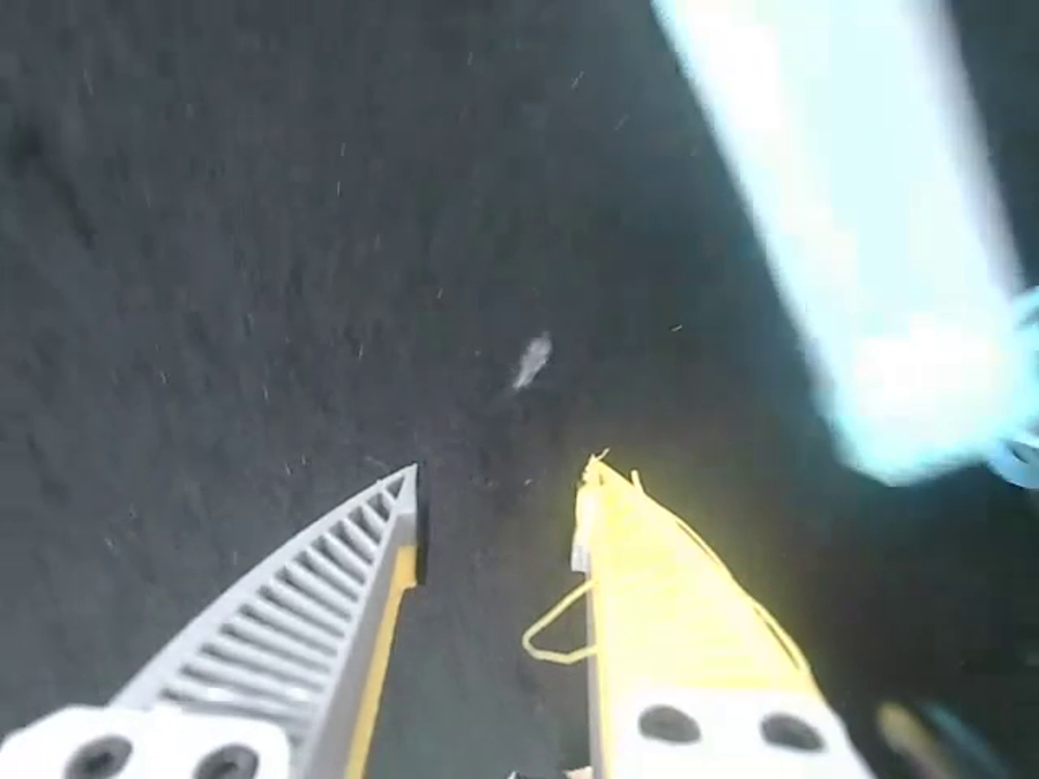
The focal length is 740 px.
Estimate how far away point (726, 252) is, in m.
0.212
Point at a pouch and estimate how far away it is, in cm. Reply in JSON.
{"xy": [861, 228], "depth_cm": 20.8}
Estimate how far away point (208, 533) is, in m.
0.235
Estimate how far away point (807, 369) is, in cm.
21.3
